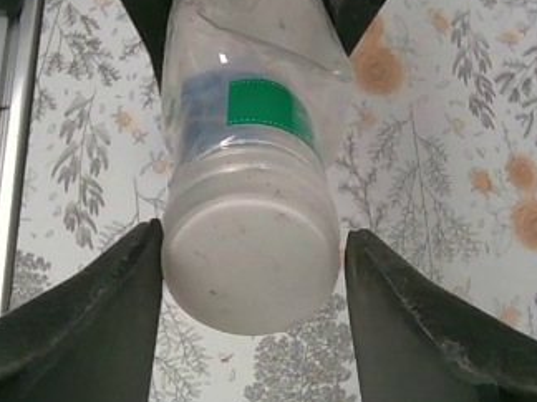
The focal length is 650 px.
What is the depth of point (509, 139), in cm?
52.3
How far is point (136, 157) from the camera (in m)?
0.454
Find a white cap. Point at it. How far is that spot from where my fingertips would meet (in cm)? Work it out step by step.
Where the fingertips would meet: pixel (254, 241), depth: about 14.9 cm
White cap: pixel (249, 222), depth: about 14.2 cm
Forward = object depth - fingertip depth = 14.2 - 14.9 = -0.7 cm
Right of the fingertips: about -0.1 cm
Down from the fingertips: about -0.5 cm
Total distance = sqrt(forward^2 + right^2 + down^2) = sqrt((-0.7)^2 + (-0.1)^2 + (-0.5)^2) = 0.9 cm
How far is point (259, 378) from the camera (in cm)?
42.5
